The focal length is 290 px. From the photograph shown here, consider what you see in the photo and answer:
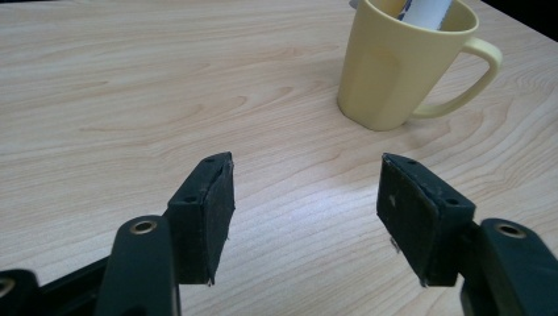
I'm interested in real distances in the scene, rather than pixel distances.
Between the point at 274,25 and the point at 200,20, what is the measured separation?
93mm

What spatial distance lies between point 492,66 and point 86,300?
25.9 cm

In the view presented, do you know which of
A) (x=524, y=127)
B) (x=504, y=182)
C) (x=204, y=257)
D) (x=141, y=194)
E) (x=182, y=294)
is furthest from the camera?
(x=524, y=127)

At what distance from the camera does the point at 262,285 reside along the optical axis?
0.173 meters

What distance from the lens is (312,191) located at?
0.218m

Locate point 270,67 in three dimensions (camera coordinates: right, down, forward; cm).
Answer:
(-1.0, -9.9, 31.1)

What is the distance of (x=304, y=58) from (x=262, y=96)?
88 millimetres

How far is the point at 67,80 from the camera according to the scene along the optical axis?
26.1 centimetres

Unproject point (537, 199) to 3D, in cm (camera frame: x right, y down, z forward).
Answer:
(21.7, 3.5, 23.9)

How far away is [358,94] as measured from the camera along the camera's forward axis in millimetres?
248

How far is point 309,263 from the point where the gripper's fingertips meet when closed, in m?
0.093

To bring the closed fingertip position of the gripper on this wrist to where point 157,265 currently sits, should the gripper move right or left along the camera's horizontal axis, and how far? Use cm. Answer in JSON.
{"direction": "left", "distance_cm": 3.3}

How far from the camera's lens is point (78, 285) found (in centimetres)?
6.1

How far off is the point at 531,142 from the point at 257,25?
33.0 centimetres

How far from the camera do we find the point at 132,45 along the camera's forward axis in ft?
1.007

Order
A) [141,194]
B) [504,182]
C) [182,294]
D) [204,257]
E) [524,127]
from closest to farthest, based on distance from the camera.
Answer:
[204,257] → [182,294] → [141,194] → [504,182] → [524,127]

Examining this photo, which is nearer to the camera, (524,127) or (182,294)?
(182,294)

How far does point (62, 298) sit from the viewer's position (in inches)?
2.35

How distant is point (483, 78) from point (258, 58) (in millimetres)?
213

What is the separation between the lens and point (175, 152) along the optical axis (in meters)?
0.226

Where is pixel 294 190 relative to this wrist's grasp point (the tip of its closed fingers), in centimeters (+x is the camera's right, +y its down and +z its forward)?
(0.2, 1.7, 10.3)

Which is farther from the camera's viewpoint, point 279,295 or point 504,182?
point 504,182

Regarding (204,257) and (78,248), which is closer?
(204,257)

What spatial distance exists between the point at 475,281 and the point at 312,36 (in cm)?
35.3

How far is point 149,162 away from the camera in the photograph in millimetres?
216

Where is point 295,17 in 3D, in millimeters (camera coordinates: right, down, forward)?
(22, -193, 391)

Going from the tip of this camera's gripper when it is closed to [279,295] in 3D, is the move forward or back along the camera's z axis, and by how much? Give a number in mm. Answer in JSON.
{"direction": "forward", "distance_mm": 56}
